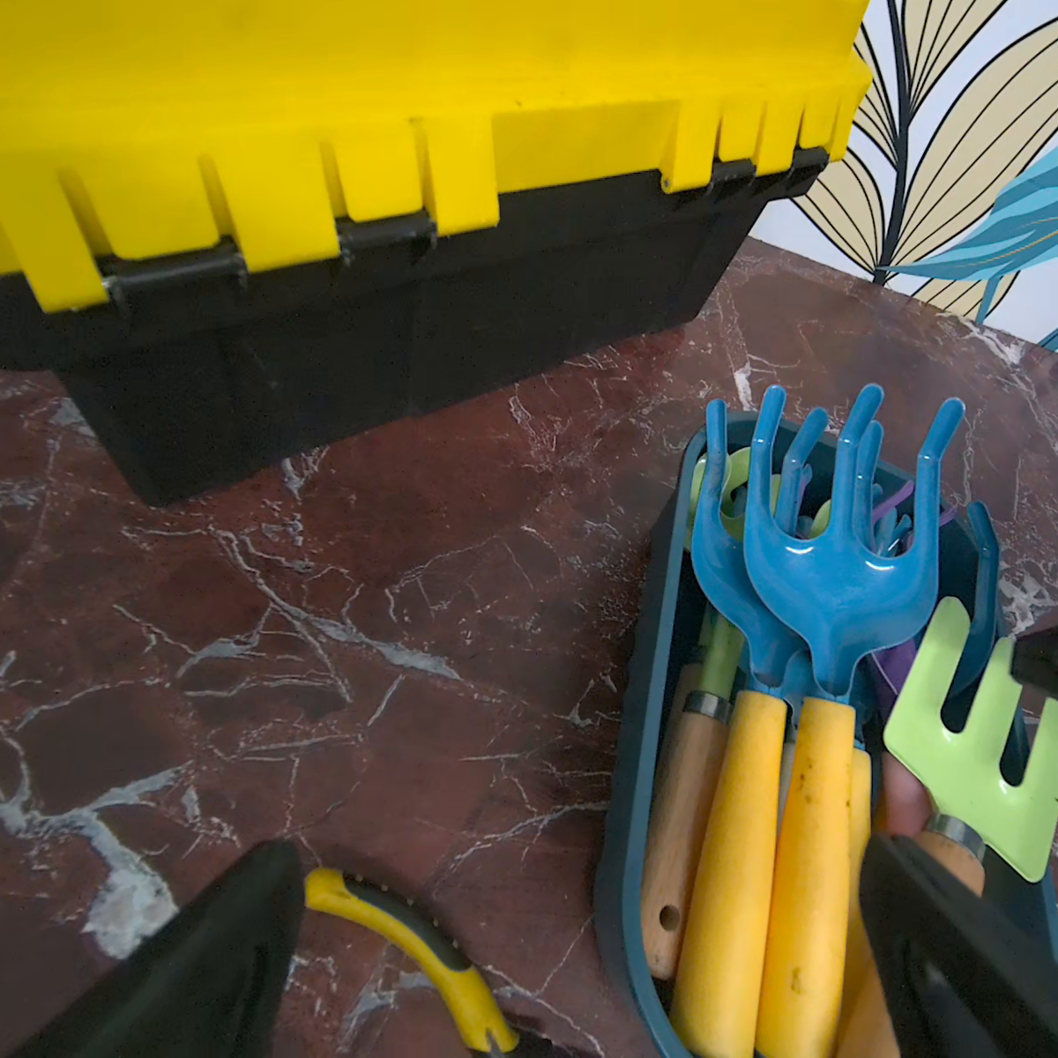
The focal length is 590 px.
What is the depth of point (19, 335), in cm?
14.0
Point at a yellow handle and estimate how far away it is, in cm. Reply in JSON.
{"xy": [714, 1008], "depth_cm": 17.8}
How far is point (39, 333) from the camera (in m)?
0.141
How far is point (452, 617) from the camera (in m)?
0.263
